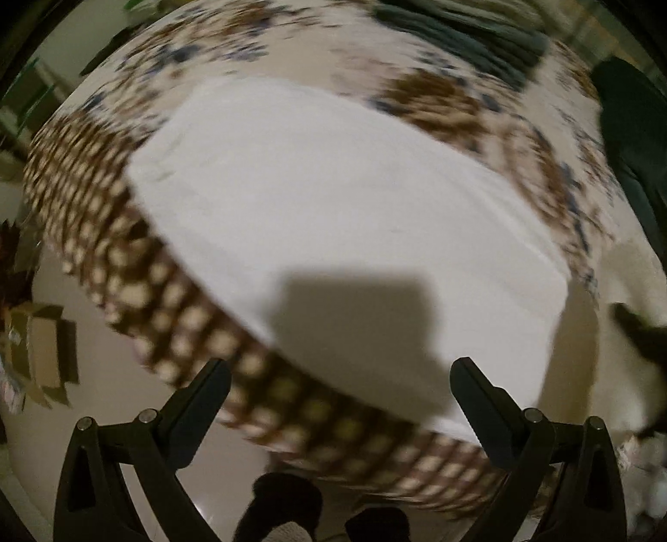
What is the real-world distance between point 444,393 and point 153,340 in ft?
0.784

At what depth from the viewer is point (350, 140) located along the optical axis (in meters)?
0.220

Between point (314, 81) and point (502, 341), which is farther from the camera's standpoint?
point (314, 81)

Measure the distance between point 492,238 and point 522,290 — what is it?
2.25 inches

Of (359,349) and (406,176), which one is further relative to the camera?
(406,176)

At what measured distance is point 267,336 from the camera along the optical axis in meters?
0.179

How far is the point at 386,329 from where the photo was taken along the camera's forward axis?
187 mm

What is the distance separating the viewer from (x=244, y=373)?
0.576ft

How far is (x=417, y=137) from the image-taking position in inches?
9.07

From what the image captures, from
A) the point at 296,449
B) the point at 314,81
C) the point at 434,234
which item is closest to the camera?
the point at 296,449

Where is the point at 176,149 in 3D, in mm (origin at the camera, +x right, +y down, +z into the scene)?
(-153, -119, 205)

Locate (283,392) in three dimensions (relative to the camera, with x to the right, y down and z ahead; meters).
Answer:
(-0.036, 0.087, 0.175)

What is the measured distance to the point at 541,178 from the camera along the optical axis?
245 millimetres

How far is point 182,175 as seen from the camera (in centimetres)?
19.8

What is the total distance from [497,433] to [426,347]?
0.127 metres

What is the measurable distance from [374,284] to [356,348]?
0.048 m

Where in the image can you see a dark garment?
[635,130]

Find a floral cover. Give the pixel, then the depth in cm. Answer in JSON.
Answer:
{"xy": [446, 100], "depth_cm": 25.6}

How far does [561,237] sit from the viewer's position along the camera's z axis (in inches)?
8.90
